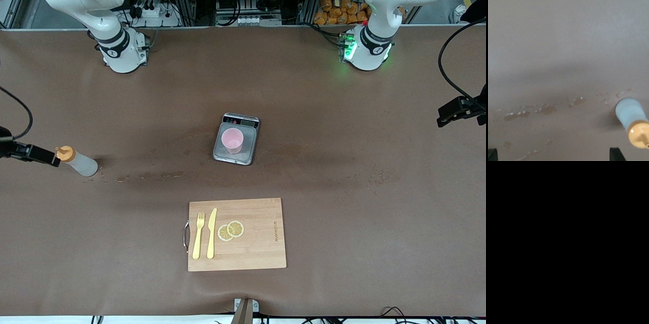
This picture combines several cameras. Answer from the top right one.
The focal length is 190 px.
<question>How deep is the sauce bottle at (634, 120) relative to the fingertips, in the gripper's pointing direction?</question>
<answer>About 21.9 centimeters</answer>
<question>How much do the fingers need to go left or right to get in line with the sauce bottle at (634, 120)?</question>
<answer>Right by 15.1 centimeters</answer>
